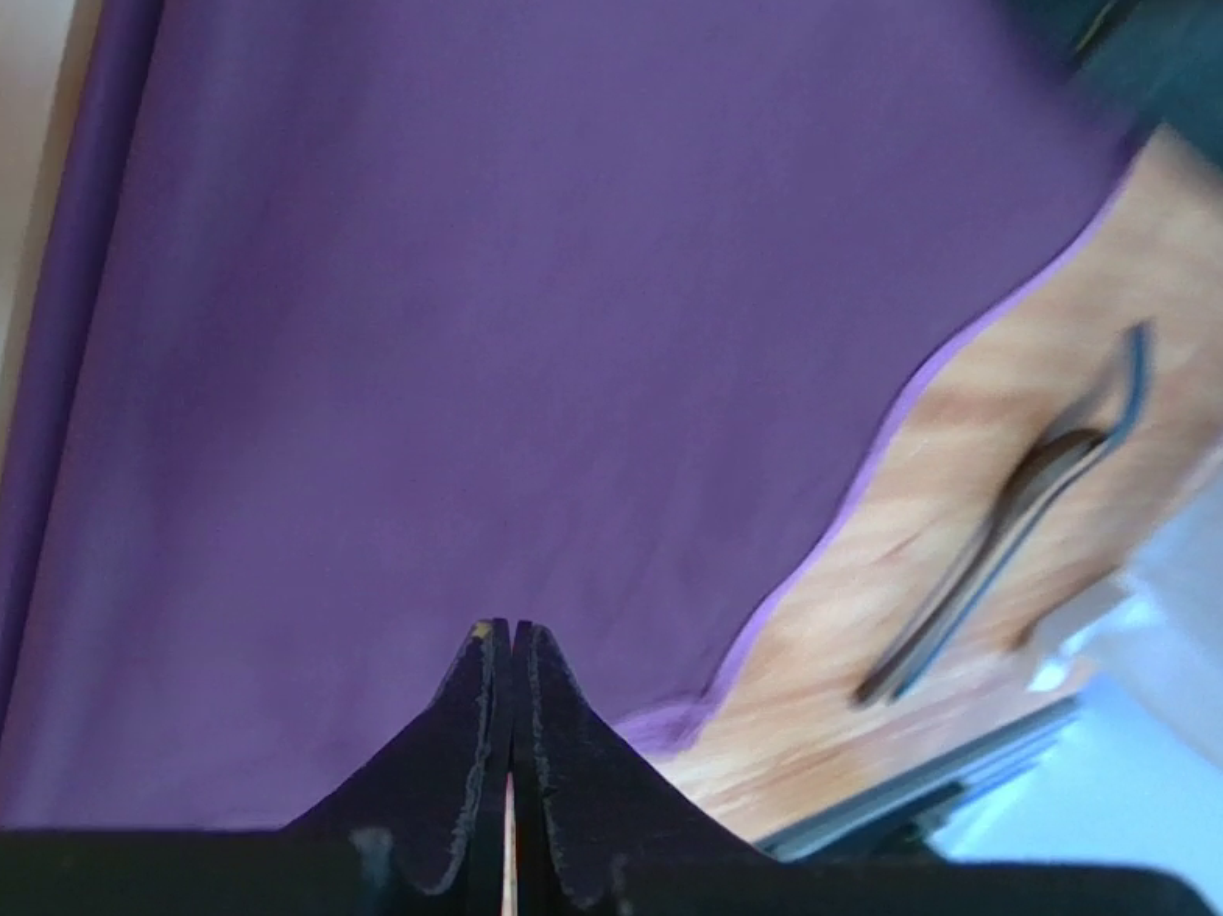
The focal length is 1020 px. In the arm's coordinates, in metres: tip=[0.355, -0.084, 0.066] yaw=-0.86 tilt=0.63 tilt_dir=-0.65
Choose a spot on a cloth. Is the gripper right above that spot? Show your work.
Cloth: at (583, 214)
Going straight down, the gripper lands at: (327, 439)
Gap right in the image ≈ 0.056 m
Gap up in the image ≈ 0.030 m
Image right, in the arm's axes = (cos(yaw), sin(yaw)) = (cos(-0.86), sin(-0.86)) = (0.652, -0.758)
Image up, in the arm's axes = (-sin(yaw), cos(yaw)) = (0.758, 0.652)
Move = gap right × image right + gap up × image up = 0.056 × (0.652, -0.758) + 0.030 × (0.758, 0.652) = (0.059, -0.023) m
Target = tip + move = (0.355, -0.084) + (0.059, -0.023) = (0.414, -0.107) m
Distance to move = √(0.059² + (-0.023)²) = 0.063 m
Lined up (within 0.02 m)? 0.063 ≥ 0.02, so no
